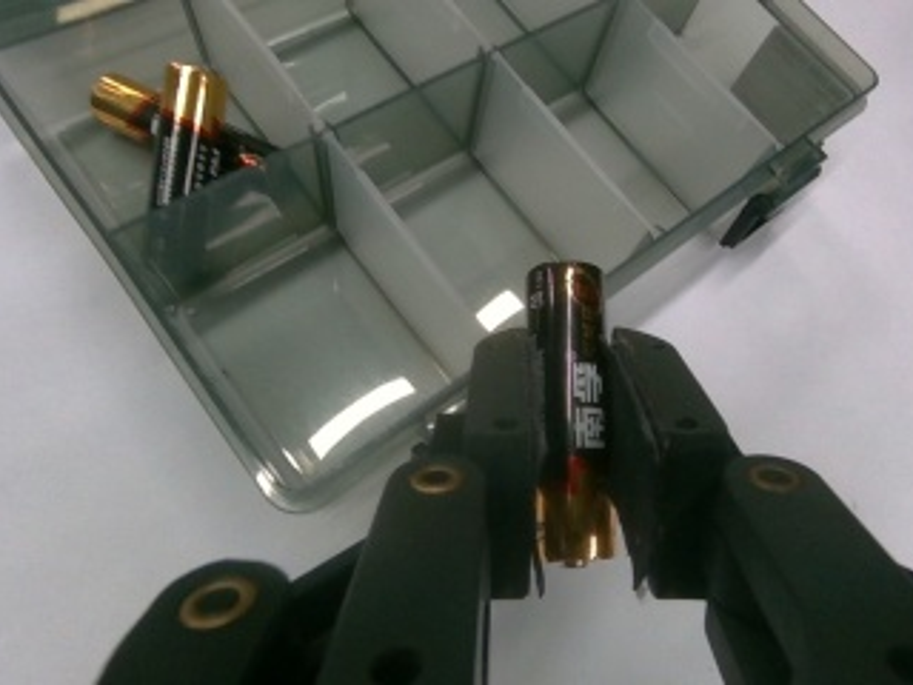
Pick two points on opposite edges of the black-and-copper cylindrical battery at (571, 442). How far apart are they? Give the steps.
Actual span ≈ 5.1 cm
Endpoints: (563, 263), (578, 565)
Apparent span = √((578 - 563)² + (565 - 263)²) = 302 px
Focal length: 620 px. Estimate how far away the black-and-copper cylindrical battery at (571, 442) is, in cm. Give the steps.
Depth = focal length × actual span / apparent span = 620 × 5.1 / 302 = 10.5 cm
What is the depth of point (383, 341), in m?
0.165
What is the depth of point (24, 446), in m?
0.140
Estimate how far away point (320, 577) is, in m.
0.065
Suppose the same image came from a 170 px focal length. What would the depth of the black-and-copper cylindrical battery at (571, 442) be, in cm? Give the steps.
Depth = focal length × actual span / apparent span = 170 × 5.1 / 302 = 2.9 cm
